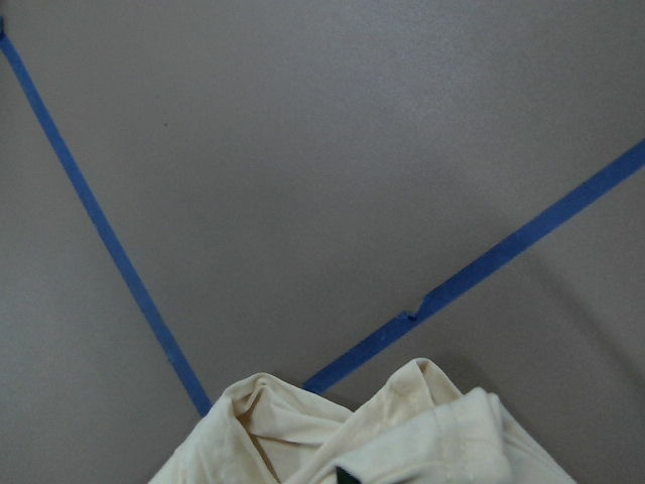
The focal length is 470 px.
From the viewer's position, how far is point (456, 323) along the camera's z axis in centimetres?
23.1

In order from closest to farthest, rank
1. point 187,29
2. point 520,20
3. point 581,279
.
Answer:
point 581,279 < point 520,20 < point 187,29

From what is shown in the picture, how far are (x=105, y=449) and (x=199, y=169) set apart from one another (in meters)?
0.178

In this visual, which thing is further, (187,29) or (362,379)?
(187,29)

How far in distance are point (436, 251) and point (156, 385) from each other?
0.181m

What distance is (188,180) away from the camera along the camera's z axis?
288 mm

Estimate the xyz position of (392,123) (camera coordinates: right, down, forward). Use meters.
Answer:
(0.037, -0.064, 0.254)

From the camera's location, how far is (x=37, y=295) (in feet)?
1.025

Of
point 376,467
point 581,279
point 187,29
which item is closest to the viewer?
point 376,467

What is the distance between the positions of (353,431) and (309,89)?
187 mm

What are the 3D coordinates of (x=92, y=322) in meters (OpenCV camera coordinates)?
(-0.147, 0.052, 0.296)

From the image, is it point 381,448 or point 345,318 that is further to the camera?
point 345,318

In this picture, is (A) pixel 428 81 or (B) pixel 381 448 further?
(A) pixel 428 81

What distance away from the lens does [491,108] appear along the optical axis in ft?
0.785

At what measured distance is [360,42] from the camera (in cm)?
26.6

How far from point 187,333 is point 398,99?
18.0 centimetres

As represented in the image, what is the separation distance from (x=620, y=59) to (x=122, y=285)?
0.301 m

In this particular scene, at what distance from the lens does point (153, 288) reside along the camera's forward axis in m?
0.286

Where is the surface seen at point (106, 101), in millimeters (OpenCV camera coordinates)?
(-148, -94, 316)

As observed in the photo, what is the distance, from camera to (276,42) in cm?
28.2

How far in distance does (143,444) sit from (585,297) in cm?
25.2

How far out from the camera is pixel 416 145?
0.248m

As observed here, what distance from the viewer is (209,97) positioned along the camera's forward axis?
0.292 meters
